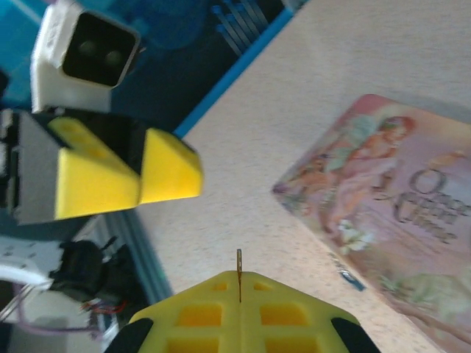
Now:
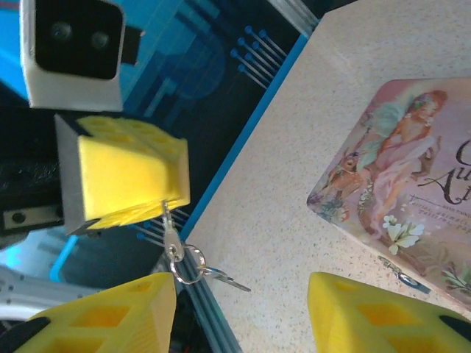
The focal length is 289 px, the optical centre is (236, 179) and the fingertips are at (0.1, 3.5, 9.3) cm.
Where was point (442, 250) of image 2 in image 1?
[384, 258]
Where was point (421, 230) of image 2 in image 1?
[370, 238]
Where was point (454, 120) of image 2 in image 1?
[417, 149]
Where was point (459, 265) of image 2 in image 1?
[394, 273]
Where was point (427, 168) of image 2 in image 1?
[385, 186]
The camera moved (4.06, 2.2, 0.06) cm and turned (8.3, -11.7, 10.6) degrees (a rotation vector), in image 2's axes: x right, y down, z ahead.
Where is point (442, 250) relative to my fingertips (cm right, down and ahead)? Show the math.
Match in image 1: (384, 258)
Lens distortion: small
Corrected for the turn = (384, 258) rotated by (-8.3, 11.7, -10.6) degrees = (499, 280)
Disparity in x = 499 - 442 = 57 px
Pixels from centre = 499 - 236 = 263 px
Depth = (focal length × move right - pixels from centre × move ahead) / disparity = (289 × 4.06 - 263 × 0.06) / 57 = (1173.34 - 15.78) / 57 = 1157.56 / 57 = 20.3 cm
Right of the camera ≈ 14.7 cm
Down from the camera ≈ 5.0 cm
Offset = (right, down, depth) - fingertips = (14.7, 5.0, 20.3) - (0.1, 3.5, 9.3) = (14.6, 1.5, 11.0) cm
If I closed now, would that point be between the fingertips? no
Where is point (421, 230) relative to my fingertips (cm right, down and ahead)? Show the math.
Match in image 1: (370, 238)
Lens distortion: small
Corrected for the turn = (370, 238) rotated by (-8.3, 11.7, -10.6) degrees = (472, 258)
Disparity in x = 472 - 421 = 51 px
Pixels from centre = 472 - 236 = 236 px
Depth = (focal length × move right - pixels from centre × move ahead) / disparity = (289 × 4.06 - 236 × 0.06) / 51 = (1173.34 - 14.16) / 51 = 1159.18 / 51 = 22.7 cm
Right of the camera ≈ 14.7 cm
Down from the camera ≈ 4.1 cm
Offset = (right, down, depth) - fingertips = (14.7, 4.1, 22.7) - (0.1, 3.5, 9.3) = (14.6, 0.6, 13.4) cm
If I closed now, would that point be between the fingertips? no
